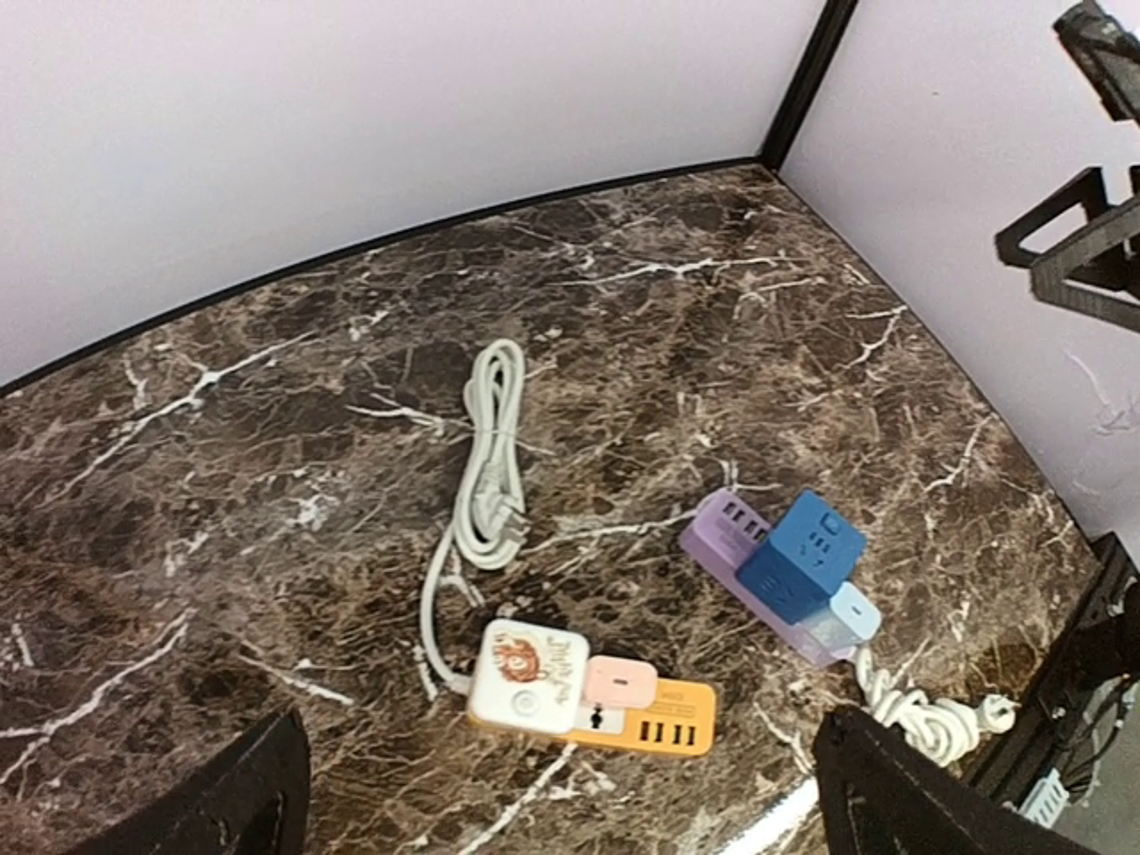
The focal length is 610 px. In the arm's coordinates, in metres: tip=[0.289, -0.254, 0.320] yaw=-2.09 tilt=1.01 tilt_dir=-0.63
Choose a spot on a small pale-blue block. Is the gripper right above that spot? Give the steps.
Small pale-blue block: pixel (850, 617)
Going straight down, the gripper lands at: (482, 777)
Error right in the picture ≈ 0.238 m
Error up in the picture ≈ 0.090 m
Picture right, in the arm's axes = (cos(yaw), sin(yaw)) = (cos(-2.09), sin(-2.09)) = (-0.496, -0.868)
Picture up, in the arm's axes = (-sin(yaw), cos(yaw)) = (0.868, -0.496)
Move = error right × picture right + error up × picture up = 0.238 × (-0.496, -0.868) + 0.090 × (0.868, -0.496) = (-0.040, -0.251) m
New position = tip + move = (0.289, -0.254) + (-0.040, -0.251) = (0.249, -0.505) m
Length of the move = √((-0.040)² + (-0.251)²) = 0.254 m
Lined up (within 0.02 m)? 0.254 ≥ 0.02, so no
